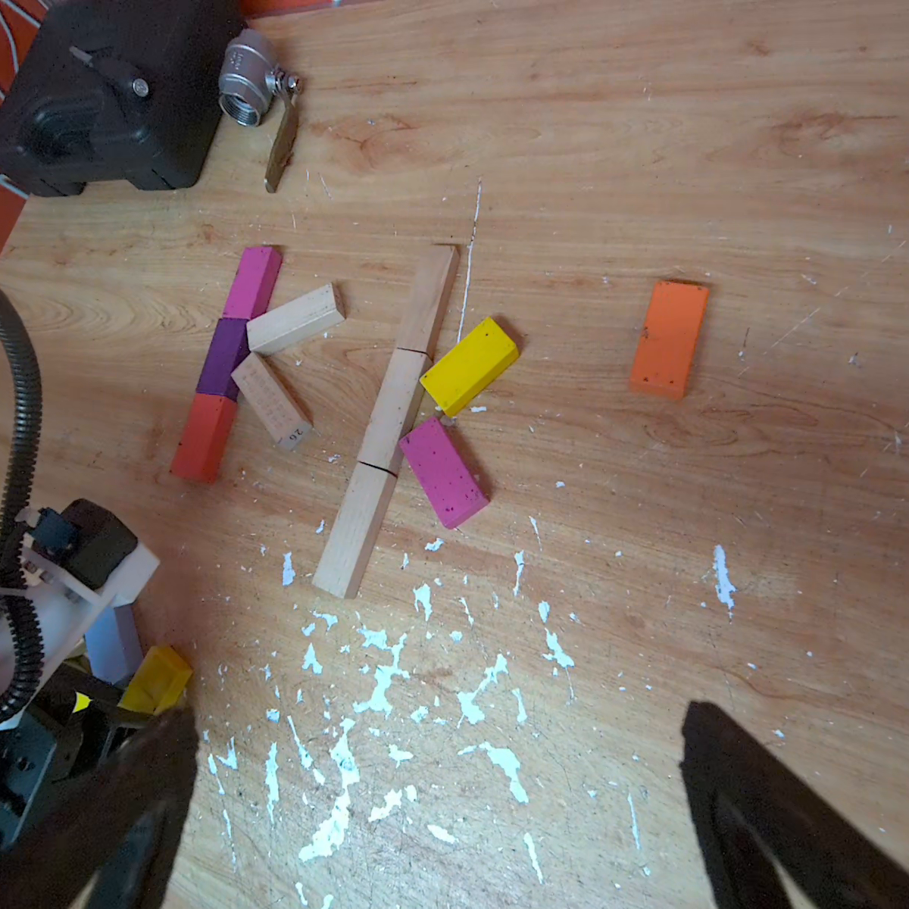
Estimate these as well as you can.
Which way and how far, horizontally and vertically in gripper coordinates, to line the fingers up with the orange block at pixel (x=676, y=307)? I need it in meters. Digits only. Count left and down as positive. [-0.132, -0.023]
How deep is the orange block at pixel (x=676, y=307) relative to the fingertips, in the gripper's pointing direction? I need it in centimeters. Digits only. 23.0
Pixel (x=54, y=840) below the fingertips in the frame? yes
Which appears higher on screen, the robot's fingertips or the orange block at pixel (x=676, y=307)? the orange block at pixel (x=676, y=307)
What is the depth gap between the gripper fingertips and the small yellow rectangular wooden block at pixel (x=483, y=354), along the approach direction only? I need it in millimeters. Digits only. 249
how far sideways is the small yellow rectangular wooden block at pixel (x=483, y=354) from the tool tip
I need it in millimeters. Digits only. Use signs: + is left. -24
